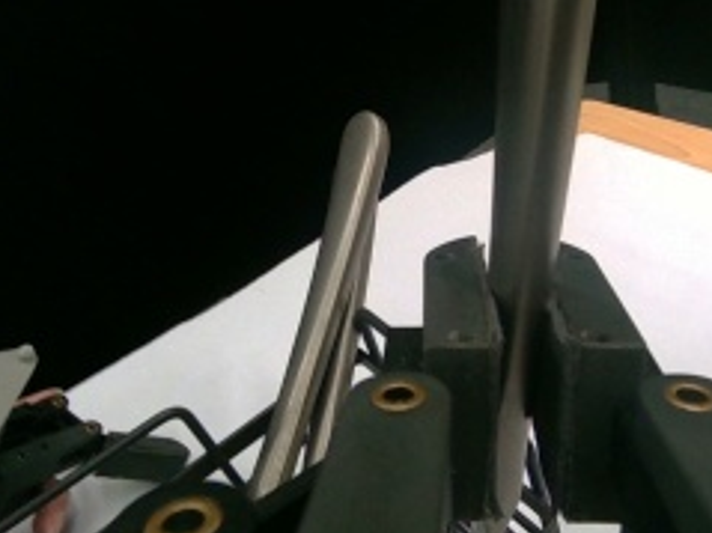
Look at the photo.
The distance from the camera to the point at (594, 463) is 7.7 cm.
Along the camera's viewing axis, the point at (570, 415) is 7.6 cm out.
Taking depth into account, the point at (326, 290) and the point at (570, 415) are 10.7 cm apart.
